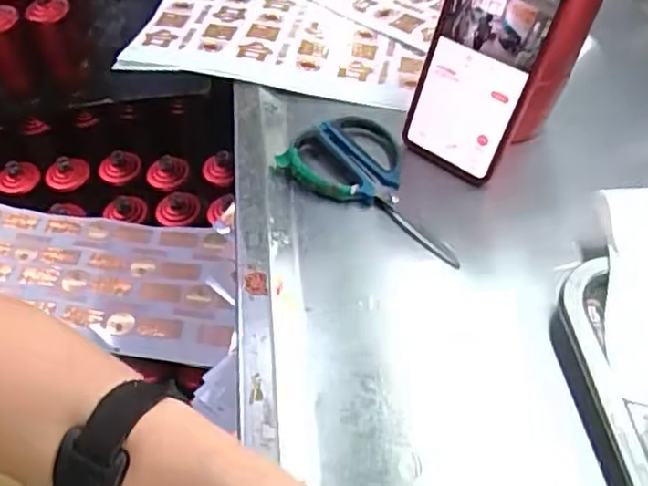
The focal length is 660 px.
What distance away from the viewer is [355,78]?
2.040 feet

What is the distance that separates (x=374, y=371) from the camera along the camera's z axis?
1.368 ft

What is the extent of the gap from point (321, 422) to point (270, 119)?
275 mm

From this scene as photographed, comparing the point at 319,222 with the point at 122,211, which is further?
the point at 122,211

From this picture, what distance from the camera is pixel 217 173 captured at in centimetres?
112.5

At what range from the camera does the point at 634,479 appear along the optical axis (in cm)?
37.3

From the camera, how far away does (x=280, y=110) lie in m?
0.57

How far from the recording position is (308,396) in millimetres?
410

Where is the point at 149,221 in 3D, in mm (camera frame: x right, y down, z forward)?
(-289, -36, 1059)

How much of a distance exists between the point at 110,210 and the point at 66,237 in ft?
0.29

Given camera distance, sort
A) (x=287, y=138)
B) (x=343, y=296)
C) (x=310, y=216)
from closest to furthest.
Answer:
1. (x=343, y=296)
2. (x=310, y=216)
3. (x=287, y=138)

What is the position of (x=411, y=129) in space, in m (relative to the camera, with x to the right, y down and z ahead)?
(0.069, -0.093, 0.545)

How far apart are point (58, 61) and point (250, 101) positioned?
0.73 meters

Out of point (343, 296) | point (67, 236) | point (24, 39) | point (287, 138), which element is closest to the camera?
point (343, 296)

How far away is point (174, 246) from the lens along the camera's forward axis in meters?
0.98

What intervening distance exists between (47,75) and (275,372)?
0.95 meters

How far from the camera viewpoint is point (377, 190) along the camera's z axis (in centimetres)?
51.5

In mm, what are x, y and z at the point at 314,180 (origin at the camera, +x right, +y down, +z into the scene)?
(-9, -49, 523)

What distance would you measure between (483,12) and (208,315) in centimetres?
56.8

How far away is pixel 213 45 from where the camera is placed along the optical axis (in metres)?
0.63

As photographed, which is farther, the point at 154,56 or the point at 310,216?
the point at 154,56

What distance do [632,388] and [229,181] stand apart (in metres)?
0.82

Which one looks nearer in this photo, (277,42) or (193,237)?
(277,42)
